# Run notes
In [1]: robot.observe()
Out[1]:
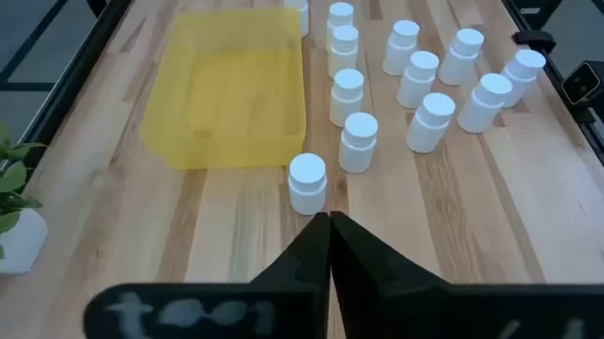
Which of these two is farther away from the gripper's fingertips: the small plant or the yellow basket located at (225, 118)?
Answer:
yellow basket
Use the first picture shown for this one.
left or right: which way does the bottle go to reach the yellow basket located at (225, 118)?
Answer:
left
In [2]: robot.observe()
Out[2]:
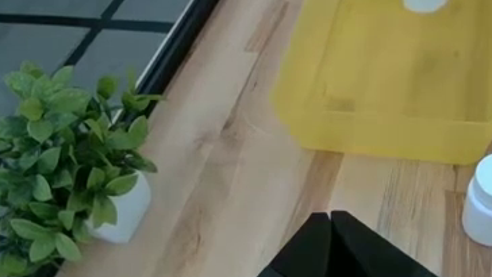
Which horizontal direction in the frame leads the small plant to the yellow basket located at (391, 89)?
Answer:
right
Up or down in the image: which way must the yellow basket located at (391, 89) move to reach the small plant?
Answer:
down
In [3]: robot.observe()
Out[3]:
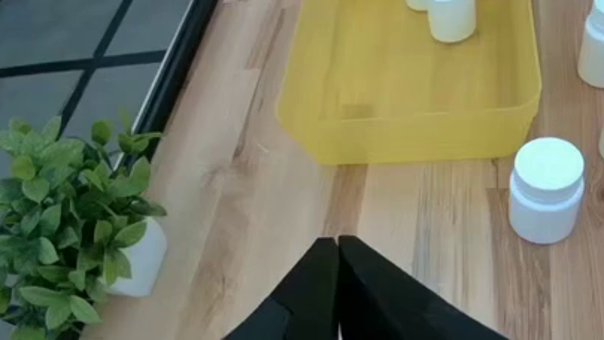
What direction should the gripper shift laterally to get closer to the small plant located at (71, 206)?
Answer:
left
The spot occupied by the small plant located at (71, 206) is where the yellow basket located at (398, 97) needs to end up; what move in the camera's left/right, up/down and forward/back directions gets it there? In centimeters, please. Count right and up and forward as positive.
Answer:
(-24.1, -8.9, -10.1)
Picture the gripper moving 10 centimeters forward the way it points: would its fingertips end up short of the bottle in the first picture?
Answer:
Yes
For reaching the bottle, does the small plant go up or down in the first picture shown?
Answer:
up
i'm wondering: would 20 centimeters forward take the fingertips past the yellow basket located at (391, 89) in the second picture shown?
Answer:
No
